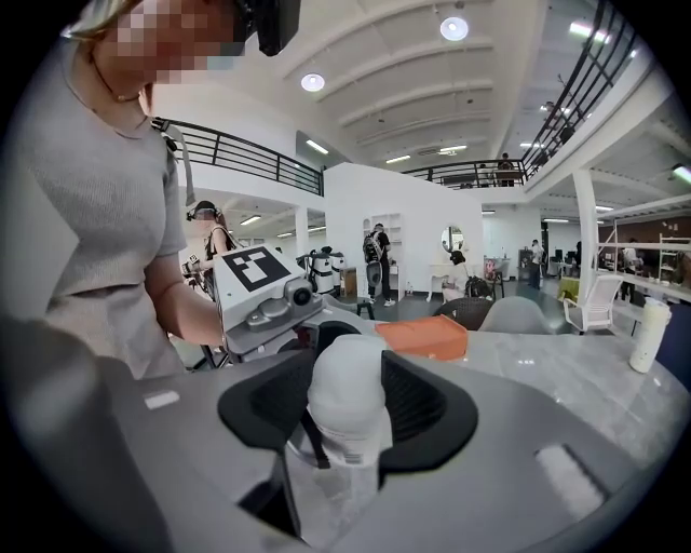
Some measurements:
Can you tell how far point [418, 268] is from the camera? Approximately 10.9 ft.
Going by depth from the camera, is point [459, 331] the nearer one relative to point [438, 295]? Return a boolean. true
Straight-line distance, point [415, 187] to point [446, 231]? Best guess: 3.8 ft.
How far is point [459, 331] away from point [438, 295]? It comes to 10.5 ft.
